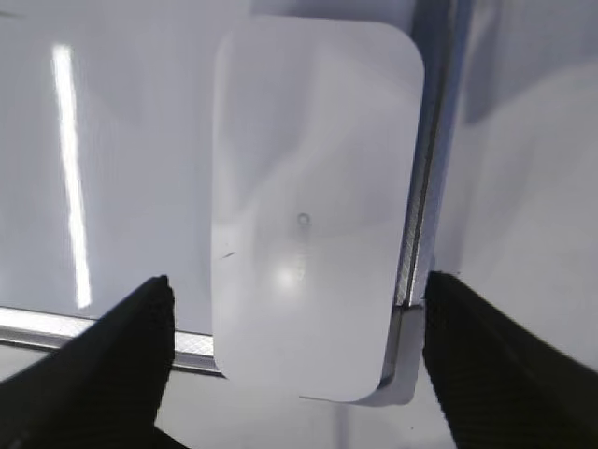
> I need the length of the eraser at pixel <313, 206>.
Around 13 cm.
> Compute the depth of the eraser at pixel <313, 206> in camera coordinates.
Around 14 cm.
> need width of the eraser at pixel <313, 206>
Around 6 cm.
